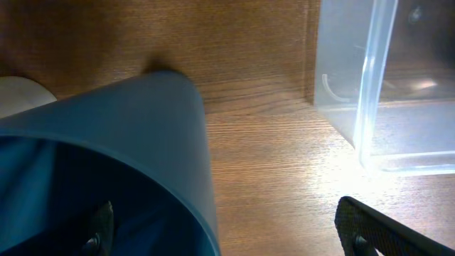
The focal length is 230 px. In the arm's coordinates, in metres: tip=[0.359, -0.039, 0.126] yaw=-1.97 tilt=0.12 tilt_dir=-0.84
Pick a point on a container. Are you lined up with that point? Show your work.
Container: at (411, 64)
Going straight down, the gripper lands at: (220, 114)
Gap right in the image ≈ 0.181 m
Gap up in the image ≈ 0.048 m
Image right, in the arm's axes = (cos(yaw), sin(yaw)) = (cos(-1.97), sin(-1.97)) = (-0.389, -0.921)
Image up, in the arm's axes = (-sin(yaw), cos(yaw)) = (0.921, -0.389)
Move = gap right * image right + gap up * image up = 0.181 * (-0.389, -0.921) + 0.048 * (0.921, -0.389) = (-0.026, -0.185) m
Target = tip + move = (0.359, -0.039) + (-0.026, -0.185) = (0.333, -0.224) m
Length of the move = sqrt((-0.026)^2 + (-0.185)^2) = 0.187 m
Lined up (within 0.02 m)? 0.187 >= 0.02, so no
